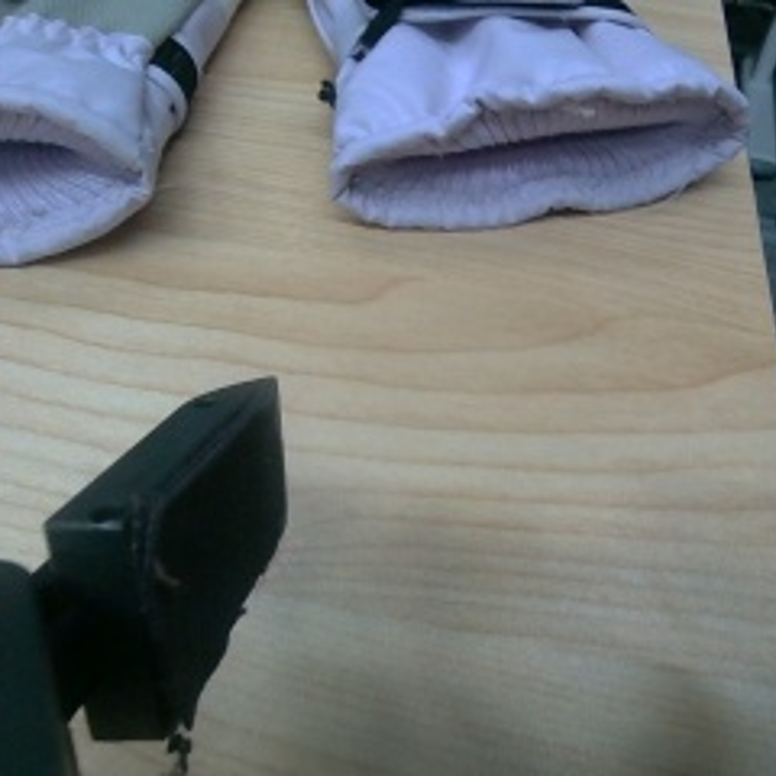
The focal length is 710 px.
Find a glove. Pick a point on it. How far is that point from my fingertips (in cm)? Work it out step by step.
Where the fingertips would meet: at (542, 428), depth ≈ 11.2 cm
Glove: at (525, 108), depth ≈ 17.5 cm
Ahead = object depth − fingertip depth = 17.5 − 11.2 = 6.3 cm
Right of the fingertips ≈ 0.1 cm
Down from the fingertips ≈ -7.6 cm
Total distance = √(ahead² + right² + down²) = √(6.3² + 0.1² + (-7.6)²) = 9.9 cm
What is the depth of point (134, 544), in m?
0.06
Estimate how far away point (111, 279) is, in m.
0.17
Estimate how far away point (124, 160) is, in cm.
15.9
